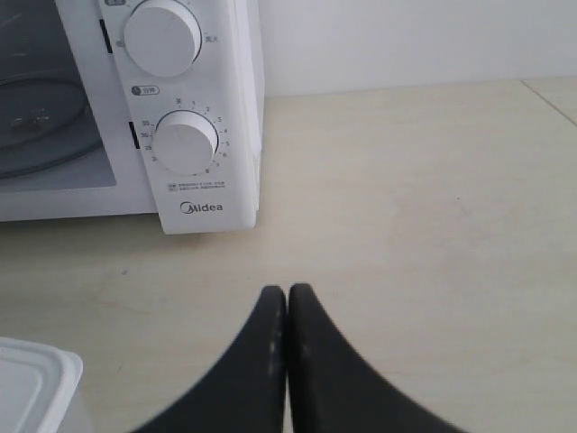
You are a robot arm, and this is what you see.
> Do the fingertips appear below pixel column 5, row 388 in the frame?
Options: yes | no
no
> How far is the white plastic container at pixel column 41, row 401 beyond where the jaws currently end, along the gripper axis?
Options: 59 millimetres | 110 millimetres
59 millimetres
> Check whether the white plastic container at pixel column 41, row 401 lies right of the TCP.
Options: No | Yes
No
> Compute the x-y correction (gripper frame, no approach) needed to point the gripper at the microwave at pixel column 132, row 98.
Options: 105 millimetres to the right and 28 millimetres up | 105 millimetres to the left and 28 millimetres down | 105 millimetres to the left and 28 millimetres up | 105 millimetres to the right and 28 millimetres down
105 millimetres to the left and 28 millimetres up
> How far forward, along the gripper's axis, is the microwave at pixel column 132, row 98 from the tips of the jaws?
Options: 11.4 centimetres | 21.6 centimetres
21.6 centimetres
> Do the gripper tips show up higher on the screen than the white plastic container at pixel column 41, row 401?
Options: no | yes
yes
